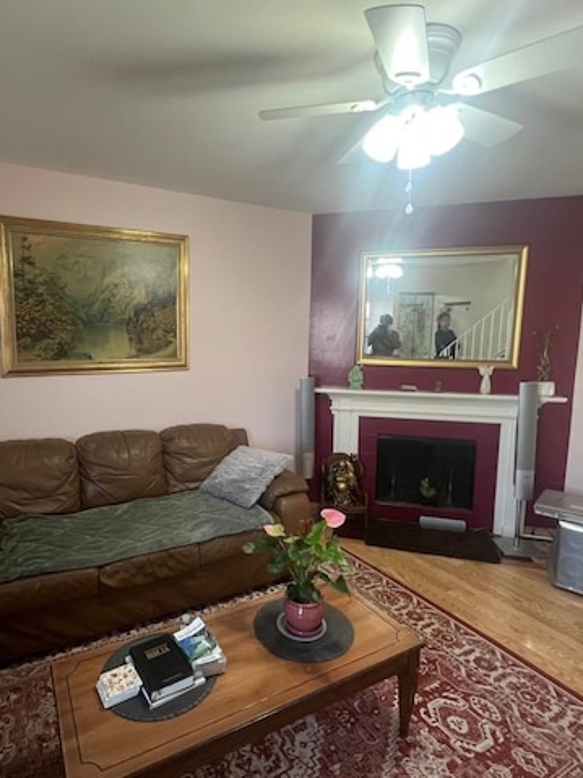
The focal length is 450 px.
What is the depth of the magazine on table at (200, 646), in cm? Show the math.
Endpoints: (182, 617), (216, 675)
Real size ≈ 22.7 cm
Size in the image = √((216 - 182)² + (675 - 617)²) = 67 px
Distance = focal length · real size / size in the image = 450 · 22.7 / 67 = 152.5 cm
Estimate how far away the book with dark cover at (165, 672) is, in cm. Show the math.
Endpoints: (150, 637), (174, 692)
Real size ≈ 19.2 cm
Size in the image = √((174 - 150)² + (692 - 637)²) = 60 px
Distance = focal length · real size / size in the image = 450 · 19.2 / 60 = 144.0 cm
